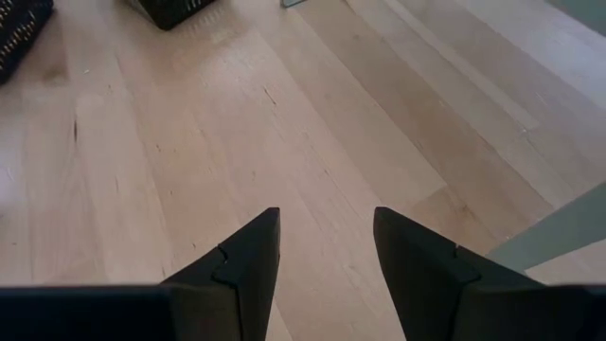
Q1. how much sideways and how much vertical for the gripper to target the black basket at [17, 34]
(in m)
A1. left by 0.303 metres and up by 0.075 metres

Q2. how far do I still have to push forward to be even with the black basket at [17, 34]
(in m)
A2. 0.246 metres

